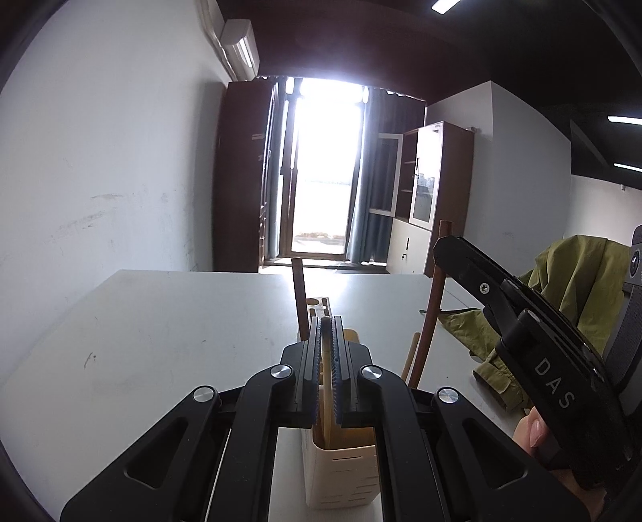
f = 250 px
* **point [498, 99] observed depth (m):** 1.5
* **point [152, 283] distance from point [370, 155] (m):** 2.8
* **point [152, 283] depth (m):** 0.6
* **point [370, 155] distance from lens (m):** 2.8
